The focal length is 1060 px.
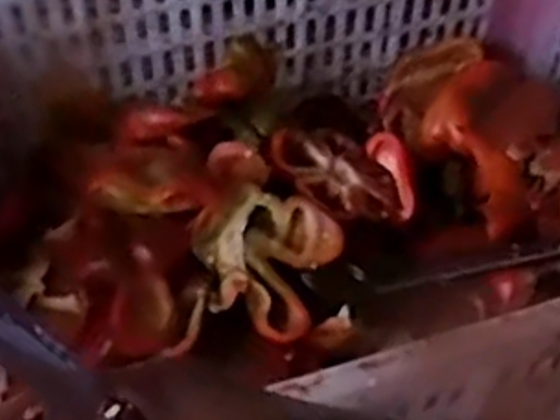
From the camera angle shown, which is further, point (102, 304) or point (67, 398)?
point (102, 304)

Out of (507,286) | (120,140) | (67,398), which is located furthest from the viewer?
(120,140)

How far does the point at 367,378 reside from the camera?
526 millimetres

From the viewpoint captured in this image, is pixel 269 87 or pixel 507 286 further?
pixel 269 87

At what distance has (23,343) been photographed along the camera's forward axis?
0.316 metres

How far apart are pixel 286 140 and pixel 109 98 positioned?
0.150 m

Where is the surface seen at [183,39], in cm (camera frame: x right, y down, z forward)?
(-7.2, -12.8, 79.7)

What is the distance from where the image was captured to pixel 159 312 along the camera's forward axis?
0.703 m

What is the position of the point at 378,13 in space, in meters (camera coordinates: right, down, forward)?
(0.079, -0.158, 0.852)

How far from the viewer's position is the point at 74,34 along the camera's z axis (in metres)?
0.760

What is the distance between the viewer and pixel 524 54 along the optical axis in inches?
36.21

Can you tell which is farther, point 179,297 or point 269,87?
point 269,87

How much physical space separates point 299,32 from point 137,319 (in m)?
0.275

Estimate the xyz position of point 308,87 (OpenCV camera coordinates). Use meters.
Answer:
(0.024, -0.103, 0.889)

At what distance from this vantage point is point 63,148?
778 mm

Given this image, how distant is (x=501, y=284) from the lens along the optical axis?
2.240ft

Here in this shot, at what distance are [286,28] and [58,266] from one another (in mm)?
260

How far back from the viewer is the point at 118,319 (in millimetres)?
697

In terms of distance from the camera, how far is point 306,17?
824 millimetres

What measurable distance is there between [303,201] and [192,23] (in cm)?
16.6

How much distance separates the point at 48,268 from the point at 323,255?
7.40 inches

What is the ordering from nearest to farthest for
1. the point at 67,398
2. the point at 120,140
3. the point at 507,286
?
the point at 67,398
the point at 507,286
the point at 120,140

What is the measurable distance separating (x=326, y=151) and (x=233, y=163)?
78 millimetres
